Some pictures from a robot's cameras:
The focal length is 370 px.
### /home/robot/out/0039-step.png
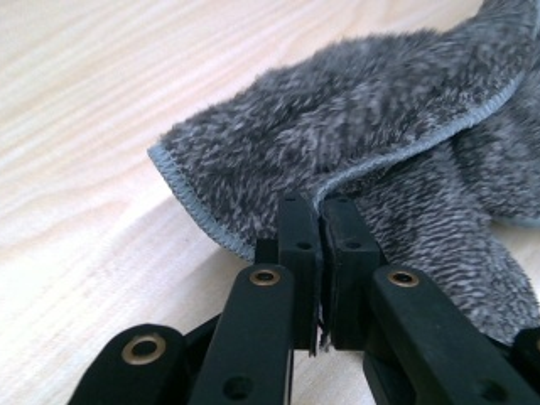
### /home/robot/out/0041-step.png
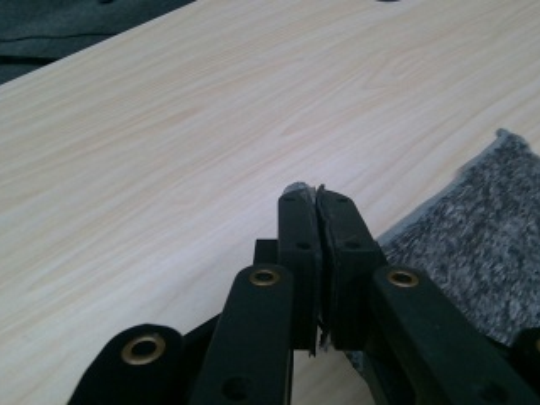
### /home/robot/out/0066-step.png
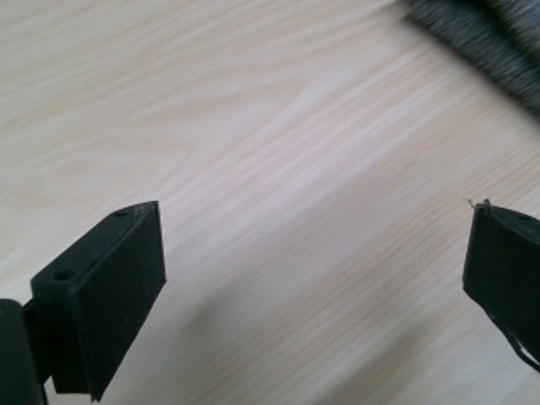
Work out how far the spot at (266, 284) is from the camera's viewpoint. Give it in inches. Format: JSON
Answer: {"result_in": 4.7}
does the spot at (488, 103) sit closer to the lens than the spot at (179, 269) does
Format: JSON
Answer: {"result": false}
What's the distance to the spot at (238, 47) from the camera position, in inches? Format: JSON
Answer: {"result_in": 6.9}
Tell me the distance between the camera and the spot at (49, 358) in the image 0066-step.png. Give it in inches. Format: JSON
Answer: {"result_in": 2.5}
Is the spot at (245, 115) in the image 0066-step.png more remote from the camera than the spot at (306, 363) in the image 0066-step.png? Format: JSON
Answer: {"result": true}
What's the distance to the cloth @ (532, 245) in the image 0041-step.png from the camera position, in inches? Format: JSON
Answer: {"result_in": 7.9}
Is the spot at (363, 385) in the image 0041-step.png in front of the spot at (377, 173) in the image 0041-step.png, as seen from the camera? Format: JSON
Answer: {"result": true}
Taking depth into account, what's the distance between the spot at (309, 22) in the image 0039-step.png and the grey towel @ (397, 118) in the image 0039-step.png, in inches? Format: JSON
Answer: {"result_in": 5.1}
